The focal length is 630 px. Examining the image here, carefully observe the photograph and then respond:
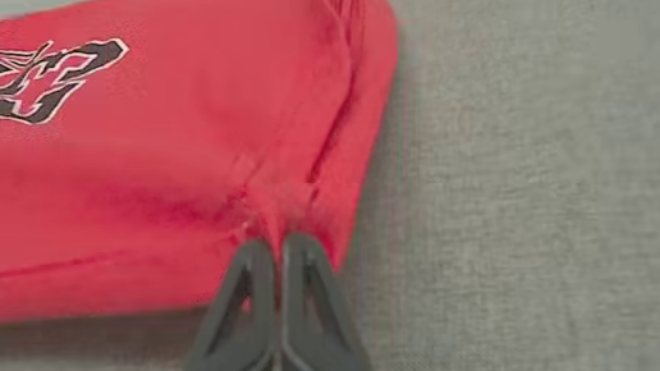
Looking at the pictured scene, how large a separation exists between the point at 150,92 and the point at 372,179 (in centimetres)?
9.1

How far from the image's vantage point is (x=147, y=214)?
0.181m

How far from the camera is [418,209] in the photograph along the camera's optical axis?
0.553ft

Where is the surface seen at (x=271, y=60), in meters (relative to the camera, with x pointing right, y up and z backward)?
(-0.020, 0.042, -0.214)

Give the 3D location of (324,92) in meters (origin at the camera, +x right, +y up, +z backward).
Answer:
(-0.002, 0.028, -0.193)

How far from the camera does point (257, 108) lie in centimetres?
19.9

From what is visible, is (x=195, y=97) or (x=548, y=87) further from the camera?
(x=195, y=97)

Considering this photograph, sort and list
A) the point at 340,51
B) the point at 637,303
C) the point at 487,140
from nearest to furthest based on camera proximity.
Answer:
the point at 637,303
the point at 487,140
the point at 340,51

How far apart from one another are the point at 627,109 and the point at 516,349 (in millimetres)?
76

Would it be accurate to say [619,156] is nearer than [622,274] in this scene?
No

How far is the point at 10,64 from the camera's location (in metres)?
0.265

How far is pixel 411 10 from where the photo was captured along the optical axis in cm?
24.5

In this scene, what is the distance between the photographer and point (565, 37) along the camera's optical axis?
0.201 m

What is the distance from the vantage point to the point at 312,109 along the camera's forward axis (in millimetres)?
189

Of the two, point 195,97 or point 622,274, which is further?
point 195,97

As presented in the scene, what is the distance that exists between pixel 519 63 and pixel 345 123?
0.059 m

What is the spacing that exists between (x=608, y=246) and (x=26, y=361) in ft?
0.515

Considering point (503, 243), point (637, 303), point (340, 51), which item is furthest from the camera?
point (340, 51)

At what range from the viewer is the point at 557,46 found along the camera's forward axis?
199 mm

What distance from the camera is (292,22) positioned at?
0.224 metres

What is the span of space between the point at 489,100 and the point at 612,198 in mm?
51

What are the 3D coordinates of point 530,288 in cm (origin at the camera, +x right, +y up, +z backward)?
(4.3, -2.3, -14.2)

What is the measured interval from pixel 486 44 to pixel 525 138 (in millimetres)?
51
